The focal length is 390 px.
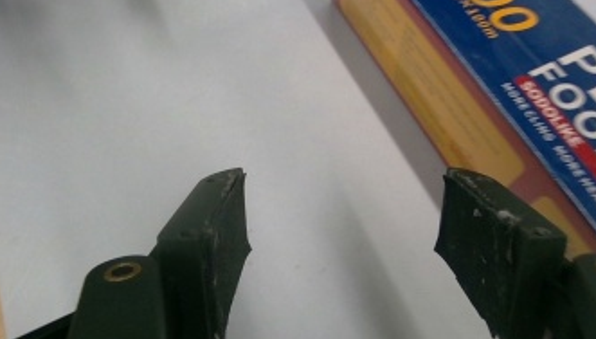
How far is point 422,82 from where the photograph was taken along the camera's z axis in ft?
0.52

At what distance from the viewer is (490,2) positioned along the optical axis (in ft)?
0.45

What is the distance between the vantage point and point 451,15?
0.14 meters

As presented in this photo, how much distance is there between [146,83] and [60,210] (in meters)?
0.07

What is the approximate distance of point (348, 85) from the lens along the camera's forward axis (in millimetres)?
190

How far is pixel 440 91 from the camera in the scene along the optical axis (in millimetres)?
147

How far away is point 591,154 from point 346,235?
88mm

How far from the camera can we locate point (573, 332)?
0.06 m

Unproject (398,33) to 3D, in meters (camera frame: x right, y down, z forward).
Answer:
(0.041, -0.055, 0.159)

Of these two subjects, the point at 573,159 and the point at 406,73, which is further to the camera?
the point at 406,73

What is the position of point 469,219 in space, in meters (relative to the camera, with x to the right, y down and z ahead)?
(0.038, 0.011, 0.085)

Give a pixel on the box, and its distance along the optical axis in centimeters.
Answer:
(573, 87), 11.8 centimeters

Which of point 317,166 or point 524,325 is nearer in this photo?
point 524,325

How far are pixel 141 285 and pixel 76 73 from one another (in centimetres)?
18.3

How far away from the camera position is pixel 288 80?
195 mm

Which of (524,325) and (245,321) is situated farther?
(245,321)

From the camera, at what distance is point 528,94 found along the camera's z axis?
0.389 ft

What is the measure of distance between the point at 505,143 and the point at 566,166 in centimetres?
1.9
